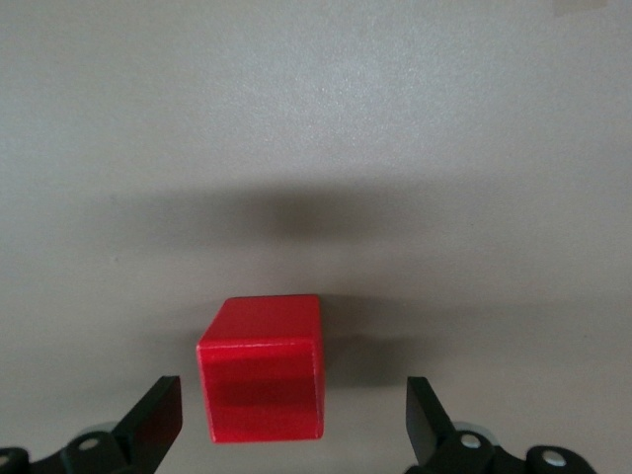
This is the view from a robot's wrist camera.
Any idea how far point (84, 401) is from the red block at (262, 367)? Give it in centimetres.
Around 13.2 centimetres
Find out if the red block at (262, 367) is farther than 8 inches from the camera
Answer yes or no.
No
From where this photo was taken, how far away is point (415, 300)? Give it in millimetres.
Around 196 millimetres
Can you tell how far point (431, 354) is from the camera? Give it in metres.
Around 0.203 metres
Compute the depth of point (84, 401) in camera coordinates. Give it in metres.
Around 0.212 metres
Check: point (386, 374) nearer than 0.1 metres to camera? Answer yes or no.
No
